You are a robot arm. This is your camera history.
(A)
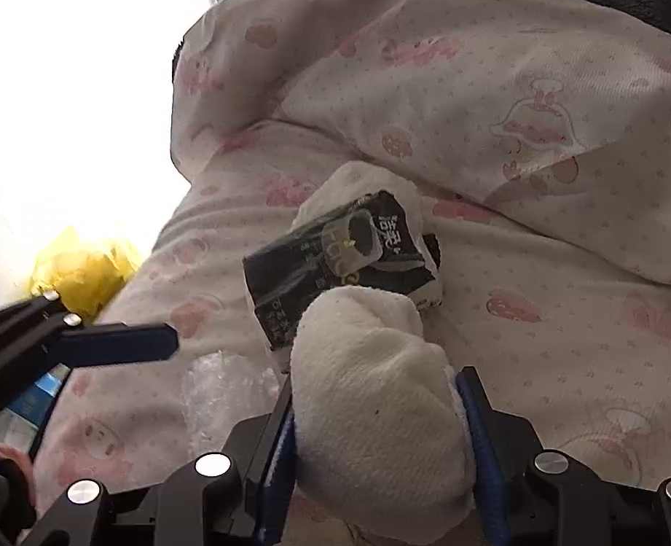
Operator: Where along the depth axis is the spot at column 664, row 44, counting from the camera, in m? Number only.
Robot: 0.190
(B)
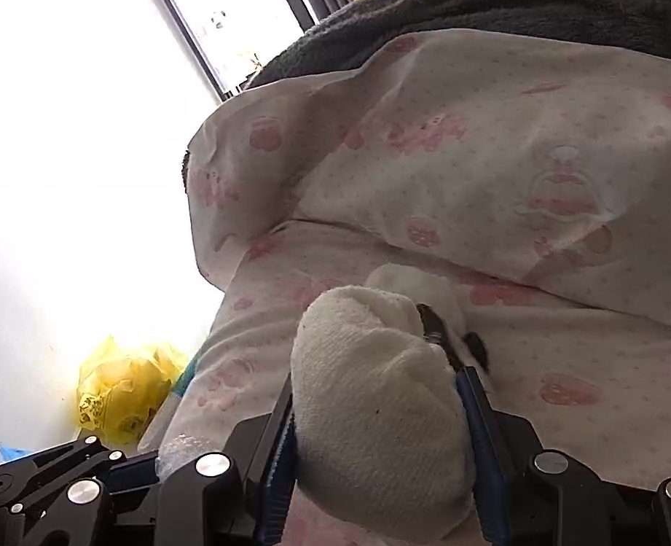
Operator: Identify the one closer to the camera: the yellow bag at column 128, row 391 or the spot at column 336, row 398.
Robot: spot at column 336, row 398
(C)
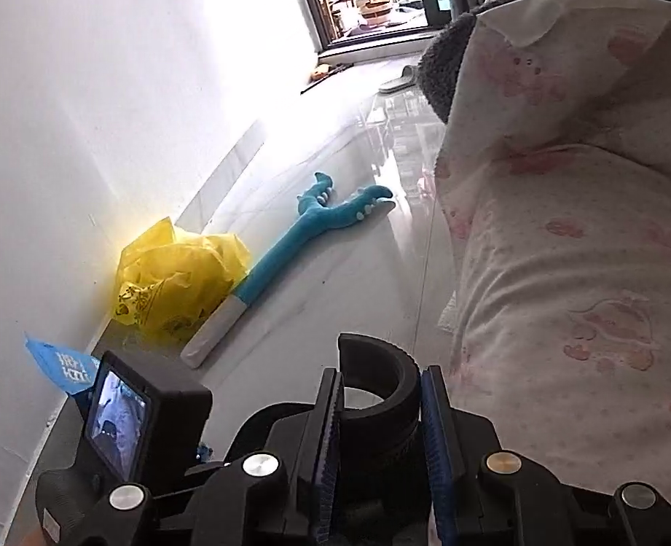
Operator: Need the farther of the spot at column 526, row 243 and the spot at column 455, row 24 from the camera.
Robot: spot at column 455, row 24
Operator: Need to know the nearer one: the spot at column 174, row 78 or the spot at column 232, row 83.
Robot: spot at column 174, row 78
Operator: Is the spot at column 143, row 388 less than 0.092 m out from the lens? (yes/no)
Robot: no
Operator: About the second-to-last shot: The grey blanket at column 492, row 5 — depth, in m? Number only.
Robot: 0.291
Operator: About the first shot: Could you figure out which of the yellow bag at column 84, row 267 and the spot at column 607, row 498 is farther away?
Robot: yellow bag at column 84, row 267
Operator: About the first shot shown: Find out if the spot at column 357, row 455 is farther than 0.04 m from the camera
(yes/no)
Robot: yes
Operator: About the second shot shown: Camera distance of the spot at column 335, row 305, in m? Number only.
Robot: 0.109
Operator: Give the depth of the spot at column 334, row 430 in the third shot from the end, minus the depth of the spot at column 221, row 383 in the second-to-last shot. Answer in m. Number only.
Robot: -0.222
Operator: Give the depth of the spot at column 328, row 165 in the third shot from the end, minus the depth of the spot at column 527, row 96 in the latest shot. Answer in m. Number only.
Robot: 0.055
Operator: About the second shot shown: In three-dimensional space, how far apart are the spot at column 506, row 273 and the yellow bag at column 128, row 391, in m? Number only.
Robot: 1.029
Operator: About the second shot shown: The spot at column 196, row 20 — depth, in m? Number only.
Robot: 2.121
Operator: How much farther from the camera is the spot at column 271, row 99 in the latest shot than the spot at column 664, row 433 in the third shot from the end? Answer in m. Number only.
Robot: 1.625
